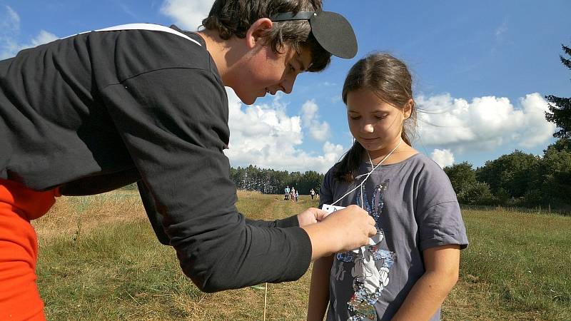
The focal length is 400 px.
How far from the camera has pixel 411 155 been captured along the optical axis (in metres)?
2.13

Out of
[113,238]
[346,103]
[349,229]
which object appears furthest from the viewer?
[113,238]

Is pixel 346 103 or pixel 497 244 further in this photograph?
pixel 497 244

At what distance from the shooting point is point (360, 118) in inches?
87.7

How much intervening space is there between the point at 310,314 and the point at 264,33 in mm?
1601

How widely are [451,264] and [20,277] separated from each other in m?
1.61

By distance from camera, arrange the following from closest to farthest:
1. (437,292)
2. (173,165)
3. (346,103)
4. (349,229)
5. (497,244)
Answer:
(173,165) → (349,229) → (437,292) → (346,103) → (497,244)

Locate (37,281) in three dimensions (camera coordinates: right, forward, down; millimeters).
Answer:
(-3614, 5832, 1763)

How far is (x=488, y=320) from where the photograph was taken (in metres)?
4.94

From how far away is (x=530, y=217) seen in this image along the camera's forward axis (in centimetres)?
1881

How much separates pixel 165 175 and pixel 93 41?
0.45 meters

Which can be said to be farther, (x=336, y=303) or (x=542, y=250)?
(x=542, y=250)

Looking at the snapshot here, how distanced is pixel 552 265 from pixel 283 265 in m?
7.98

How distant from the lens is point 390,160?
2184 millimetres

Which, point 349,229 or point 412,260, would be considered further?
point 412,260

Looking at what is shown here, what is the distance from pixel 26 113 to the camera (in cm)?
106

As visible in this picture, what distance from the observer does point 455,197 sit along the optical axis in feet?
6.05

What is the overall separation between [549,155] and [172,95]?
5766 centimetres

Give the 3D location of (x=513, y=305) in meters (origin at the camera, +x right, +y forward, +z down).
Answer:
(3.02, 5.30, 1.92)

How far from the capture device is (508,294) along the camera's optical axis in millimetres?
5652

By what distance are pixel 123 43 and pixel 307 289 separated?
5.93m

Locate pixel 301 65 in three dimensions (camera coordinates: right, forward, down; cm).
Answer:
(6, 155, -37)

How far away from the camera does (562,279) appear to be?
6.27m
